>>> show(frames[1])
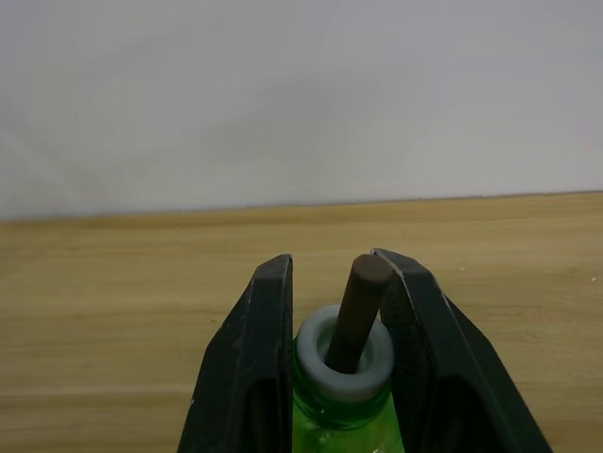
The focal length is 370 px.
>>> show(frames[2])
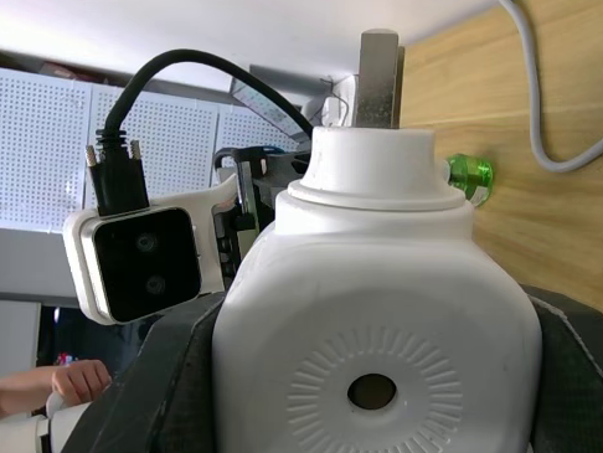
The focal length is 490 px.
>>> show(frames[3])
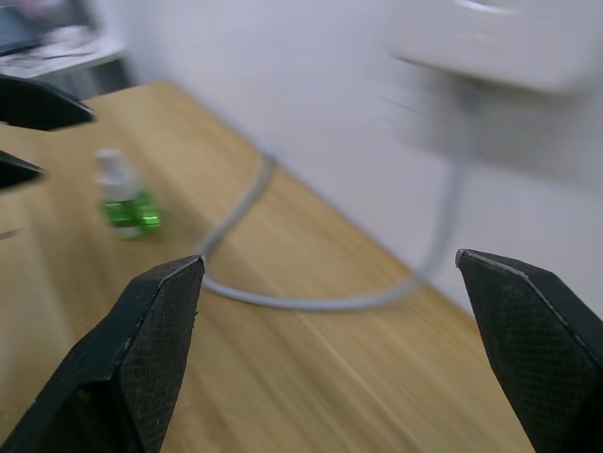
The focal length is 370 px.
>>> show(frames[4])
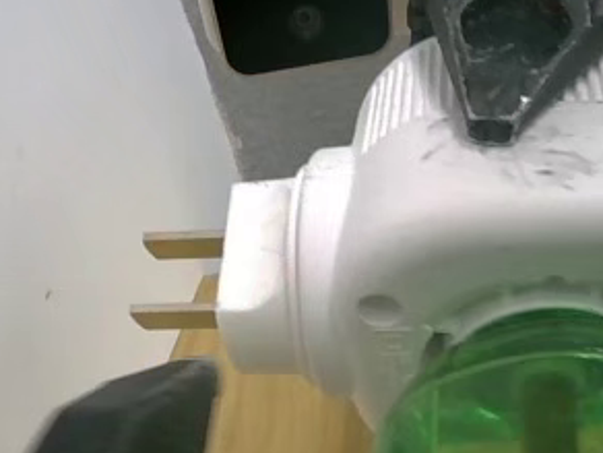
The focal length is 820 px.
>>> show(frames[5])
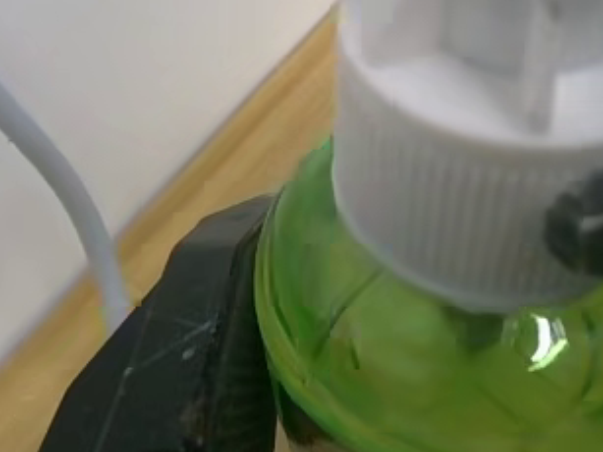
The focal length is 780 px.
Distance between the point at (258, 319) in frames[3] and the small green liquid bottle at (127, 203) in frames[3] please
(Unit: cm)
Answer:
Roughly 15.9 cm
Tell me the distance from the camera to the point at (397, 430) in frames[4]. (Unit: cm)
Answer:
Roughly 8.1 cm
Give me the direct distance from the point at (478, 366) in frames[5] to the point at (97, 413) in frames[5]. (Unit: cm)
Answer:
Roughly 3.0 cm
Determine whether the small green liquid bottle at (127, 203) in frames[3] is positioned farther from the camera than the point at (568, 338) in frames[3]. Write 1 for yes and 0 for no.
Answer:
1
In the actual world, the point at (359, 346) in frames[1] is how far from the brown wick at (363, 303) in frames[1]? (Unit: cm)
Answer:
Roughly 1.2 cm
